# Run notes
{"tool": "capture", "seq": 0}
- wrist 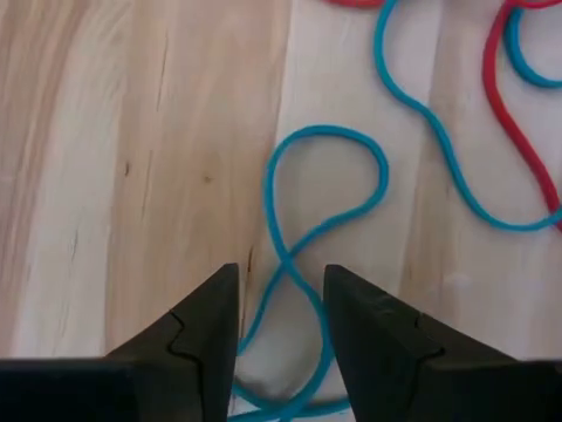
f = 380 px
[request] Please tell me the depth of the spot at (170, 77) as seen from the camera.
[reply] 10.1 cm
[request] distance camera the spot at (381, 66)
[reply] 11.0 cm
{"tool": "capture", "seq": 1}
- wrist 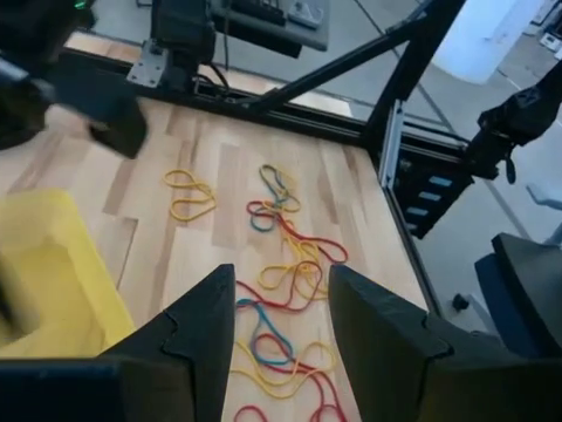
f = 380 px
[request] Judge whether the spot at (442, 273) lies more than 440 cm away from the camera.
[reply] no
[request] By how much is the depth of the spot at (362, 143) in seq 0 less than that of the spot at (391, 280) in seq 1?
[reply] 38.4 cm
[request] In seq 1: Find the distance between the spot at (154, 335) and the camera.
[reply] 6.4 cm
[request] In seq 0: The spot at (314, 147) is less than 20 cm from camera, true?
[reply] yes
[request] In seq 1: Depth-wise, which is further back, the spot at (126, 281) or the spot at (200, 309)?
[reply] the spot at (126, 281)
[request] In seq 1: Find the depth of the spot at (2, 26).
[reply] 17.8 cm
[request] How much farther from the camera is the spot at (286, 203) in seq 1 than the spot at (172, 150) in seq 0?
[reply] 43.7 cm
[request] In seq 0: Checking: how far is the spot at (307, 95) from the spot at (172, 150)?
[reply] 4.1 cm
